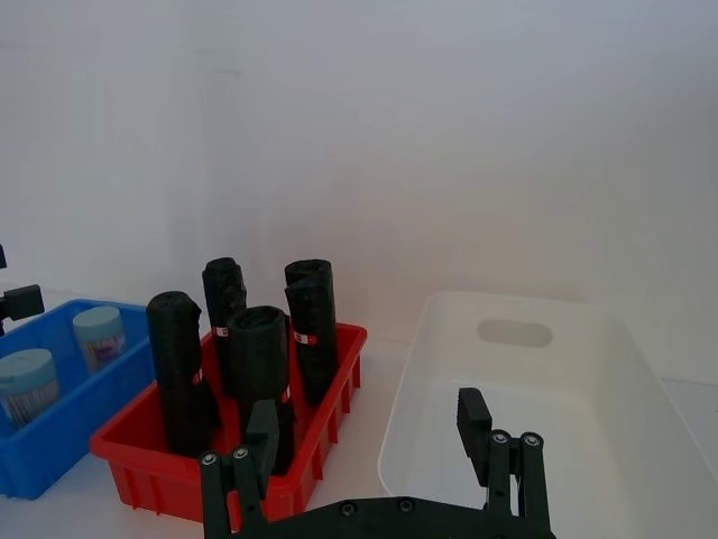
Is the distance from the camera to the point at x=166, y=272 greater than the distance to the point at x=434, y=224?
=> yes
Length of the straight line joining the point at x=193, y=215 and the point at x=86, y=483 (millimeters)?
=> 362
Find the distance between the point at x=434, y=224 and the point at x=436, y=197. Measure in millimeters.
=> 34
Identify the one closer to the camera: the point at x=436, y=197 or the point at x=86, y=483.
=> point at x=86, y=483
